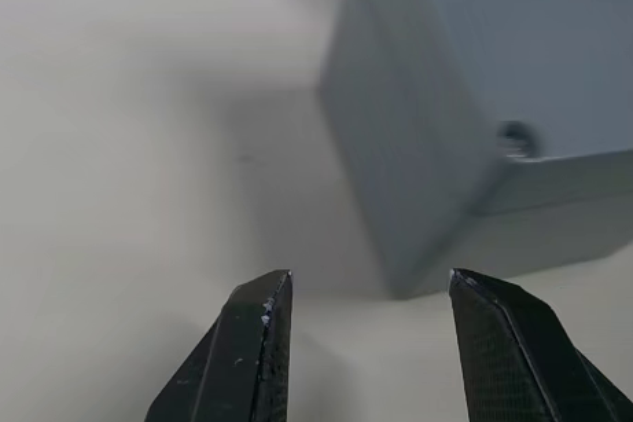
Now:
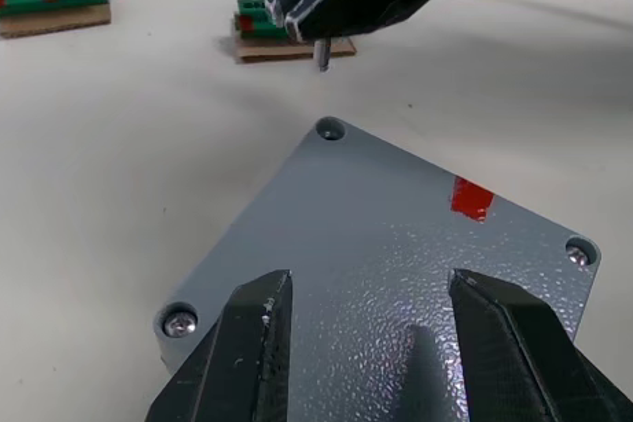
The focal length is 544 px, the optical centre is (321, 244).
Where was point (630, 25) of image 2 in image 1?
out of view
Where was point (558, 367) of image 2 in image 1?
on the gripper
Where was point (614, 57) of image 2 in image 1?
out of view
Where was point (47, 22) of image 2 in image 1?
out of view
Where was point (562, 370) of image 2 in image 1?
on the gripper
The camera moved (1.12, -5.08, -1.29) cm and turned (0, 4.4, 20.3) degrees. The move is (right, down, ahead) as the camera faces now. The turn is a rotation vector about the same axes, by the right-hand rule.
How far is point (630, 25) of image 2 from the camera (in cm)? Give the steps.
Same point in image 1: out of view, so can't triangulate
Estimated depth ≈ 25.4 cm
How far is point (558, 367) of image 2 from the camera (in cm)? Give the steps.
Same point in image 1: it moves with the camera, so can't triangulate
Estimated depth ≈ 6.6 cm
